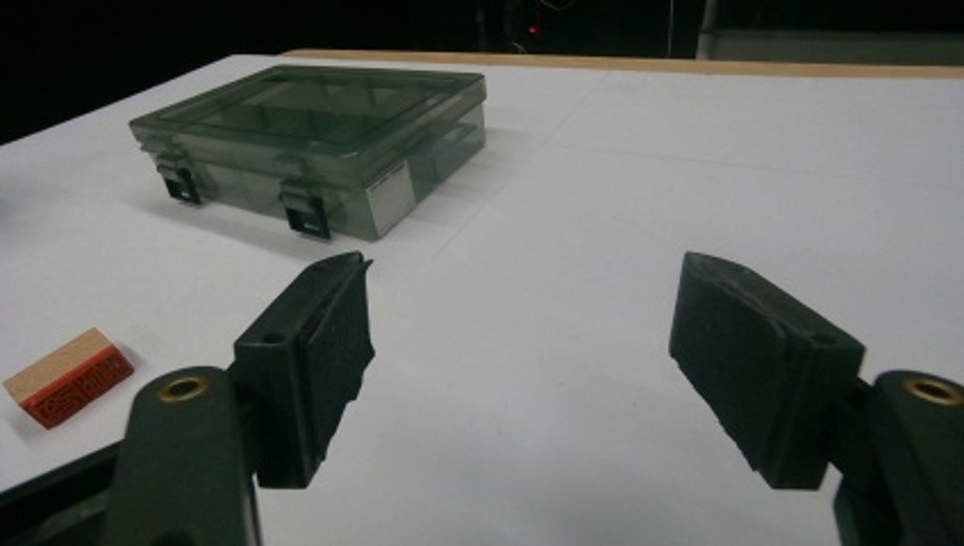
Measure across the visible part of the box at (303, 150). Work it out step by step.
Real span ≈ 21.2 cm
Endpoints: (141, 143), (470, 159)
Apparent span = √((470 − 141)² + (159 − 143)²) = 329 px
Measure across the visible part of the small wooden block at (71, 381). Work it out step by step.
Real span ≈ 2.5 cm
Endpoints: (54, 353), (85, 404)
Apparent span = √((85 − 54)² + (404 − 353)²) = 60 px
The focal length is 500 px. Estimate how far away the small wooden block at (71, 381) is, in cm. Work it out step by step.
Depth = focal length × real span / apparent span = 500 × 2.5 / 60 = 20.8 cm
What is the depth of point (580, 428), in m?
0.16
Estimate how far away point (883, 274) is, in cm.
20.5
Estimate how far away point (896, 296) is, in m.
0.19
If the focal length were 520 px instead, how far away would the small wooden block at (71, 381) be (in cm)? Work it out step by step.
Depth = focal length × real span / apparent span = 520 × 2.5 / 60 = 21.7 cm
